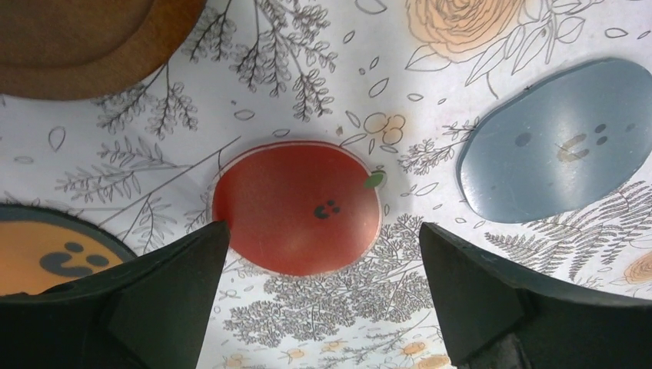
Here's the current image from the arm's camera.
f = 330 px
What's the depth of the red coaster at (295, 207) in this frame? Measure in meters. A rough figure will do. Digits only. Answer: 0.15
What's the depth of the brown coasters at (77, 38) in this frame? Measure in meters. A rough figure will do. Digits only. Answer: 0.09
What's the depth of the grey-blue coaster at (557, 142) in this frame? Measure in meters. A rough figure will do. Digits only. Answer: 0.14
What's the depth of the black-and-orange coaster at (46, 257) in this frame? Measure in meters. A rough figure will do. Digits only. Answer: 0.16
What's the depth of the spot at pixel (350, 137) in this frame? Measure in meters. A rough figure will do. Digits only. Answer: 0.13
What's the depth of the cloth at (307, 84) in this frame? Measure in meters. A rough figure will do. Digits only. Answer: 0.12
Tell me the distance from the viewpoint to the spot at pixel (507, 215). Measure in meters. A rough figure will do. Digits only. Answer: 0.17
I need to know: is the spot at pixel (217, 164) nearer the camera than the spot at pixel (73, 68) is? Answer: No.
